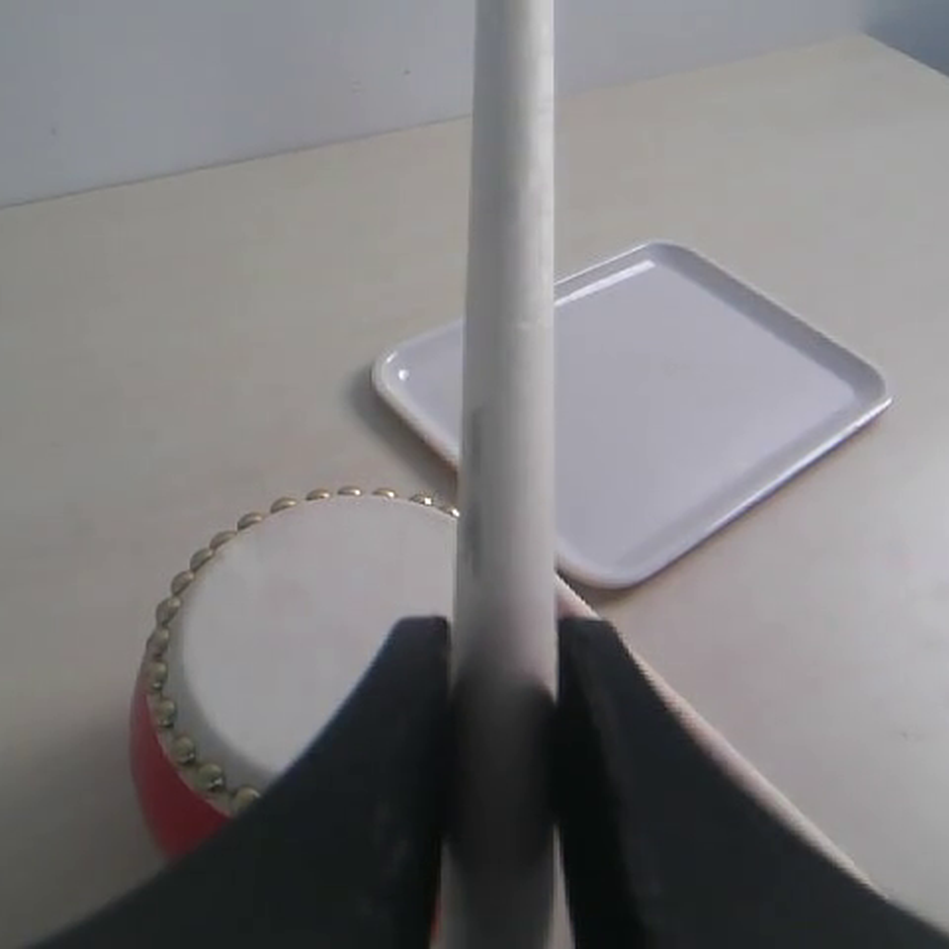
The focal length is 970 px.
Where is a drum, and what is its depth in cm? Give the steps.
Position in the image: (275, 621)
Opposite edges: (132, 766), (413, 496)
Span in pixels = sqrt((413 - 132)^2 + (766 - 496)^2) = 390 px
Real span ≈ 11.6 cm
Depth = focal length * real span / span in pixels = 970 * 11.6 / 390 = 28.9 cm
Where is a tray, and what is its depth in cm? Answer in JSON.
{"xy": [696, 396], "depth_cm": 55.5}
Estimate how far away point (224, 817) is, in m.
0.257
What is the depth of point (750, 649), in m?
0.432
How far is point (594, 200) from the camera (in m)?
0.702
